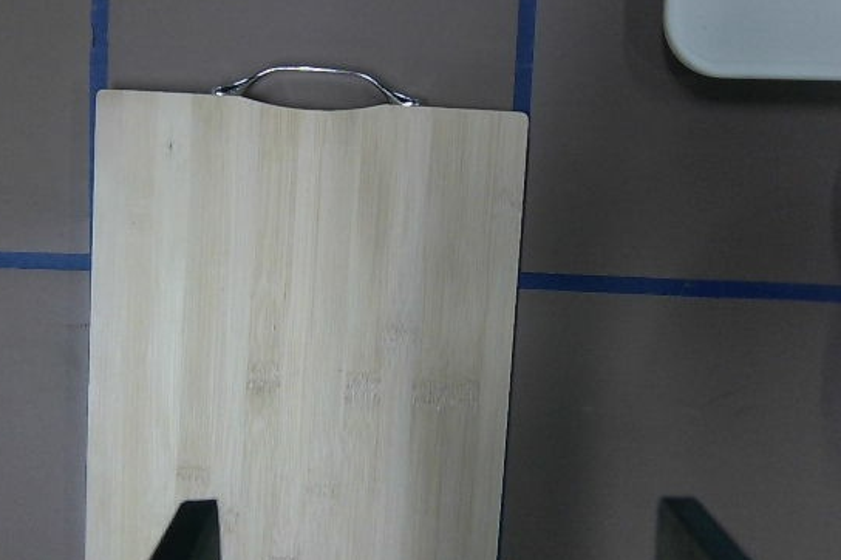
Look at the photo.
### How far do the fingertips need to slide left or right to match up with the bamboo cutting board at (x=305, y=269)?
left by 0.055 m

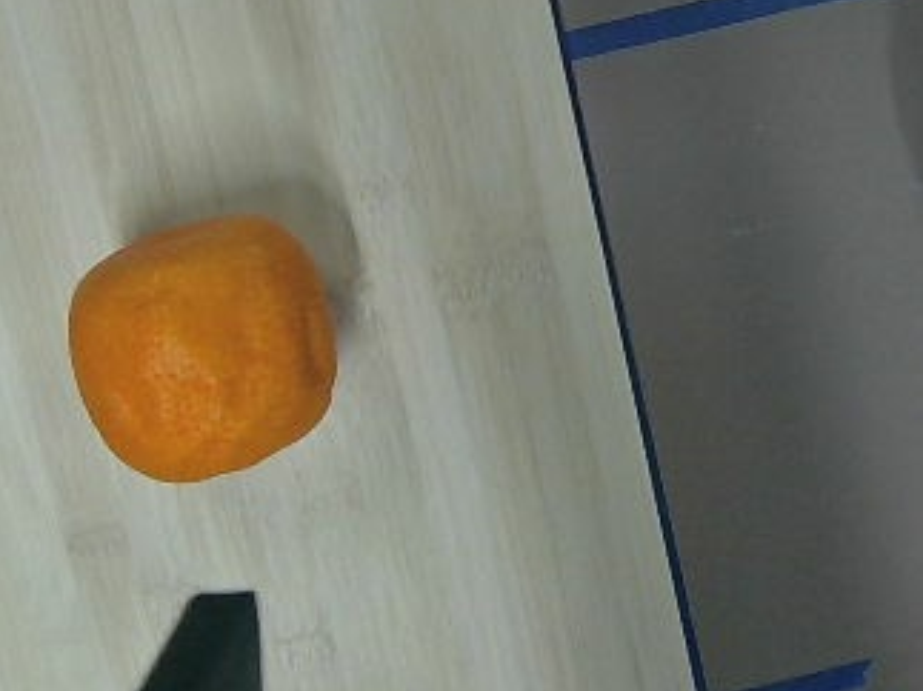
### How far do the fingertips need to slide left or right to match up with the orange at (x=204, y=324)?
left by 0.107 m

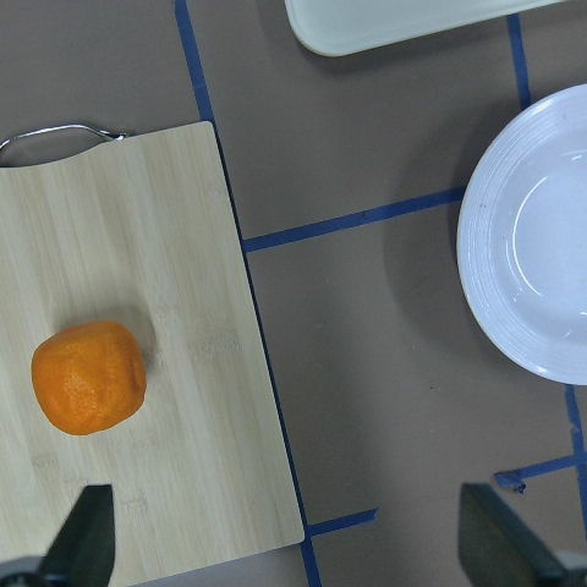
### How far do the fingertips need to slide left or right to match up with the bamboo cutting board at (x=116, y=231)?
left by 0.103 m

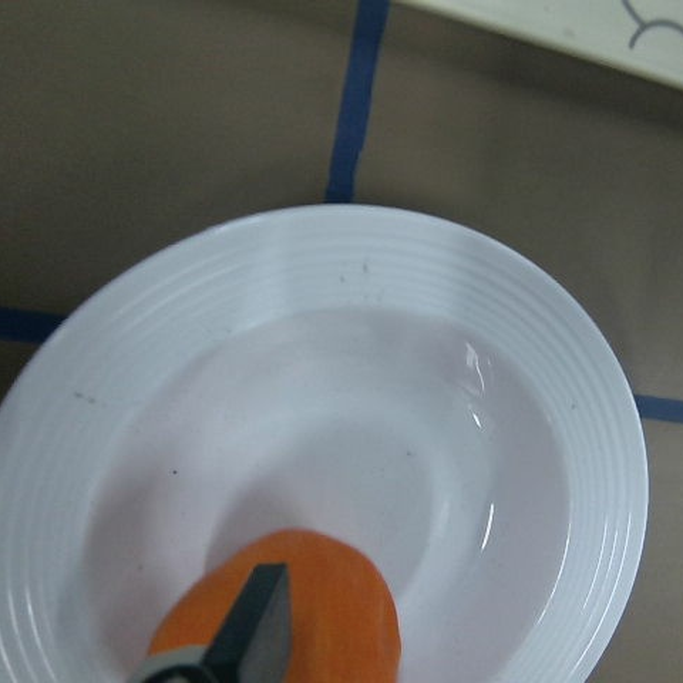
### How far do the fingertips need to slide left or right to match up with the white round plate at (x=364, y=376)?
left by 0.037 m

